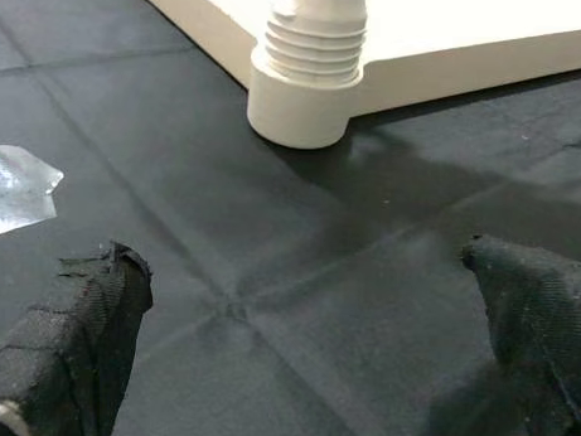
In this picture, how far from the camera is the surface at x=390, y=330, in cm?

around 18.4 cm

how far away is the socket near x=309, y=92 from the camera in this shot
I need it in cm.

around 23.4 cm

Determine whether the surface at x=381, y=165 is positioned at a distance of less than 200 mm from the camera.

no

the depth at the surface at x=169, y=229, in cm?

around 20.8 cm

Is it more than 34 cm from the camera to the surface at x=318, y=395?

no

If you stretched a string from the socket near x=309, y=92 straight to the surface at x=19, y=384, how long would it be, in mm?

around 195 mm

